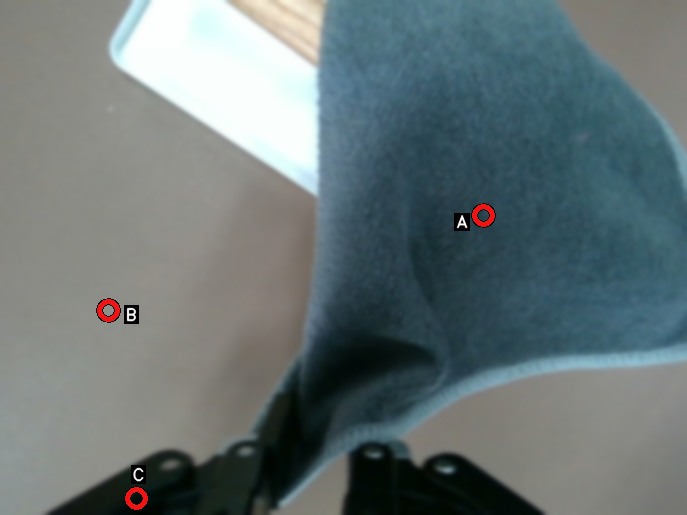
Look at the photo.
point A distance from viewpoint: 13.9 cm
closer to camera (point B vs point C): point C
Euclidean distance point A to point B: 20.6 cm
